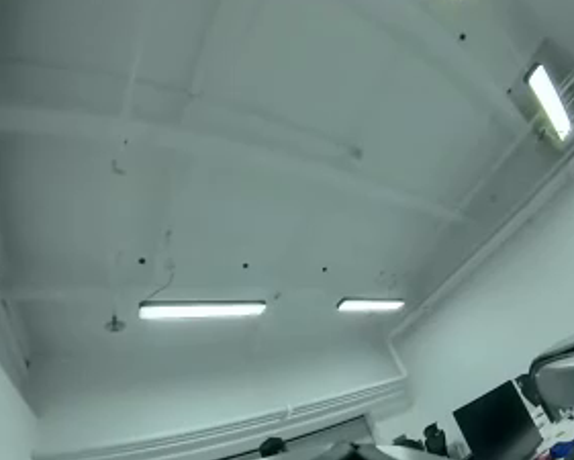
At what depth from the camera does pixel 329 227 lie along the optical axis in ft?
12.00

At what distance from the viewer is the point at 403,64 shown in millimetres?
2555

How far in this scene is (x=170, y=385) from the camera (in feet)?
11.31

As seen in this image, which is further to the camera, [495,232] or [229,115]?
[495,232]

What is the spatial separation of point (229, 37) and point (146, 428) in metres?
3.76

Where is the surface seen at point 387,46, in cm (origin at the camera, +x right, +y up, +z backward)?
(77.0, 157.5, -241.4)

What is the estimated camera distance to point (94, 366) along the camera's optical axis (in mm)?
3260

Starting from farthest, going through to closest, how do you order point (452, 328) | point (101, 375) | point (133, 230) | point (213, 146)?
1. point (452, 328)
2. point (101, 375)
3. point (133, 230)
4. point (213, 146)

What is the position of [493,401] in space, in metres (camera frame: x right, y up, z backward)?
(0.911, -0.744, -1.036)

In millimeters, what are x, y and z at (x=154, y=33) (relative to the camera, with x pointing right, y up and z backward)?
(-875, 1280, -1898)

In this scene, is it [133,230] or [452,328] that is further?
[452,328]

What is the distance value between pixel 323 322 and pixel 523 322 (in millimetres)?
3103

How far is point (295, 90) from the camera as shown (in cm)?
248.2

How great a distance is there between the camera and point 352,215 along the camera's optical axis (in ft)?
11.94

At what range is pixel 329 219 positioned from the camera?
3564mm

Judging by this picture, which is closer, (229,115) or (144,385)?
(229,115)

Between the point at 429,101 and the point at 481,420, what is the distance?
9.611 ft

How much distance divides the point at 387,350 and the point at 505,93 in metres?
4.56

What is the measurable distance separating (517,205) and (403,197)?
5.785ft

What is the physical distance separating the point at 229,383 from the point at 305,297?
155.7 centimetres

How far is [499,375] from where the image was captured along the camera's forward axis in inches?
135.68

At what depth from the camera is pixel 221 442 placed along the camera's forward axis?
313.2 centimetres

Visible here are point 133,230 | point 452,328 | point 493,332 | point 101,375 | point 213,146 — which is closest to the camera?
point 213,146
